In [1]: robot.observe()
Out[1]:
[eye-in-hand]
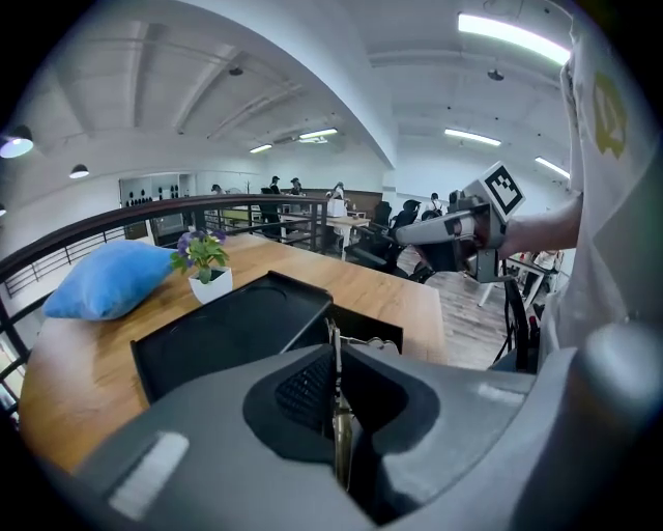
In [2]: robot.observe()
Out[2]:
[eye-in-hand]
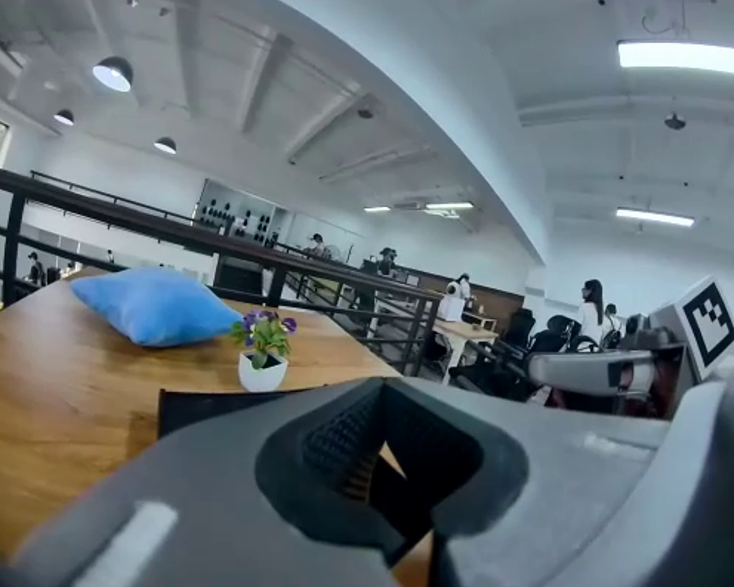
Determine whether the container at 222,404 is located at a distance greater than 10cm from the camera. Yes
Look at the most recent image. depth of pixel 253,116 ~374.4cm
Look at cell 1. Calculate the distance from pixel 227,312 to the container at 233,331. ~3.8cm
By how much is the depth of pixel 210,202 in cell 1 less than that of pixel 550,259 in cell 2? 278.3cm
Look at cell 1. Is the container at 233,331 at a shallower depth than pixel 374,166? Yes
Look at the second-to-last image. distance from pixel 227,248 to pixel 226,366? ~63.4cm
